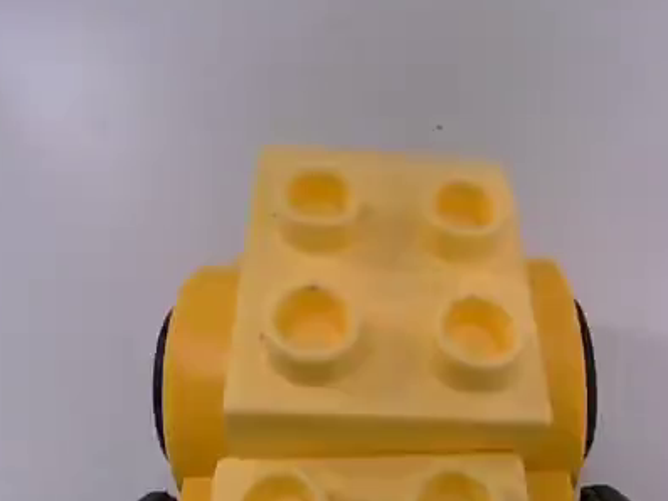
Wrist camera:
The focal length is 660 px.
<question>Estimate the distance that separates pixel column 428, row 34 and the car near column 389, row 306.</question>
<answer>5.0 inches</answer>
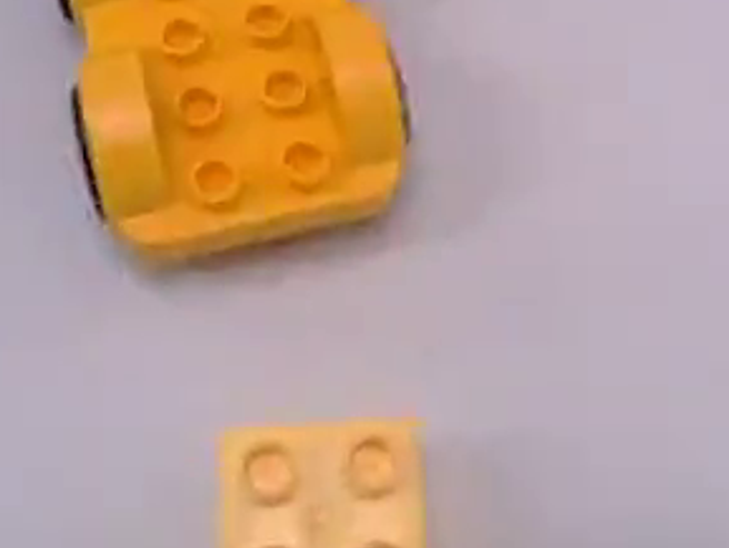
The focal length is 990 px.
<question>Estimate the distance that separates pixel column 571, row 102 and pixel column 198, row 380.</question>
<answer>3.8 inches</answer>
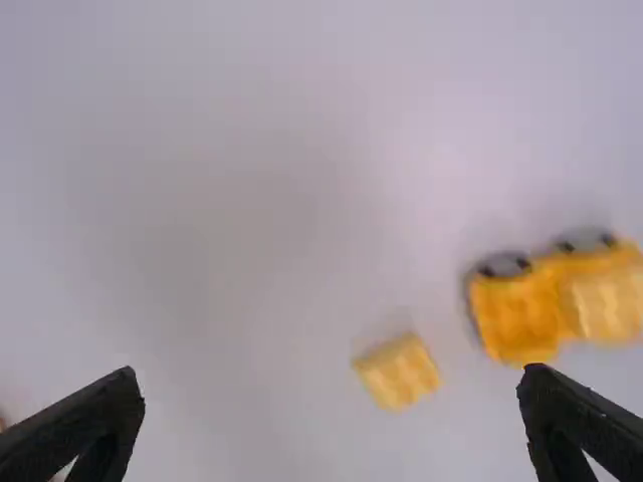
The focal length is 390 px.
<question>Estimate the distance that separates pixel column 155, row 386 and the lighter yellow block near column 604, row 304.</question>
<answer>10.9 inches</answer>
